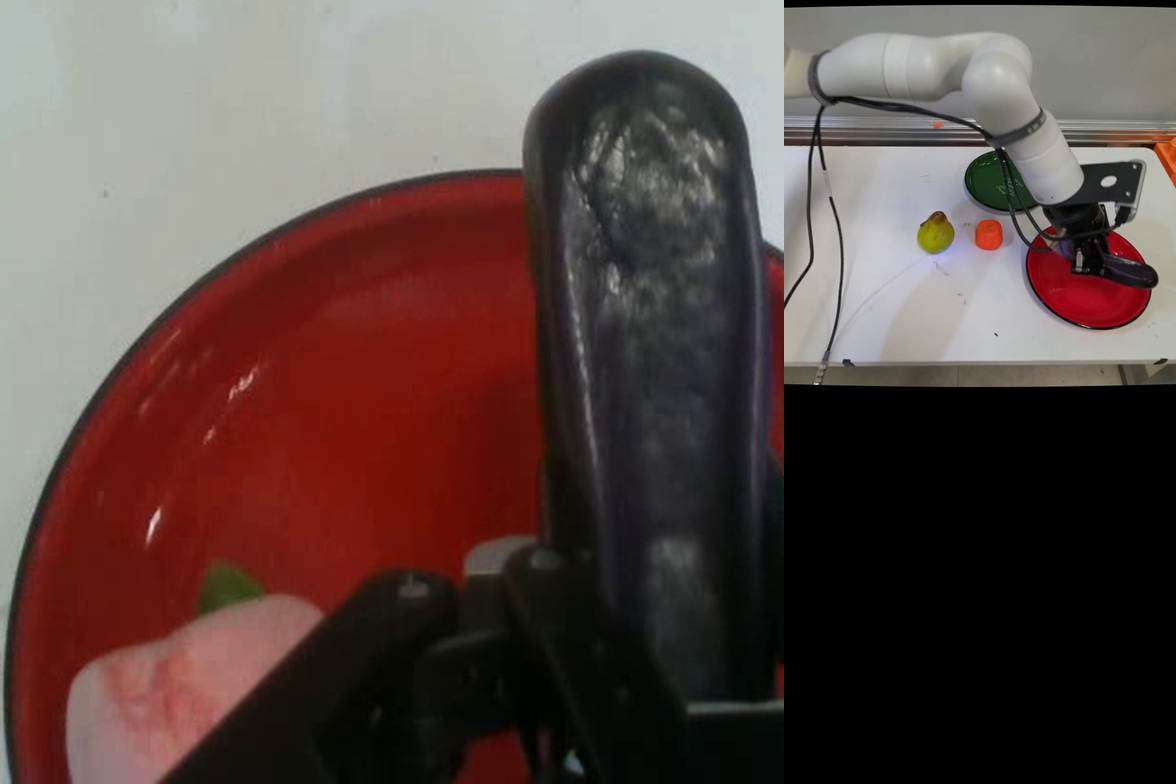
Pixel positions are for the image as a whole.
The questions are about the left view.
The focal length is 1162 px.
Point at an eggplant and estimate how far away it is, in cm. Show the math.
Location: (655, 343)
Endpoints: (541, 383), (767, 370)
Size in the image = √((767 - 541)² + (383 - 370)²) = 226 px
True size ≈ 3.2 cm
Distance = focal length · true size / size in the image = 1162 · 3.2 / 226 = 16.5 cm
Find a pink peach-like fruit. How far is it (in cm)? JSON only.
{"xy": [183, 698], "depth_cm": 26.0}
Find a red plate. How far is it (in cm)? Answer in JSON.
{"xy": [330, 419], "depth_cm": 33.3}
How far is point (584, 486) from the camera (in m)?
0.159
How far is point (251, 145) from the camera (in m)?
0.366
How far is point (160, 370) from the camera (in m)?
0.318
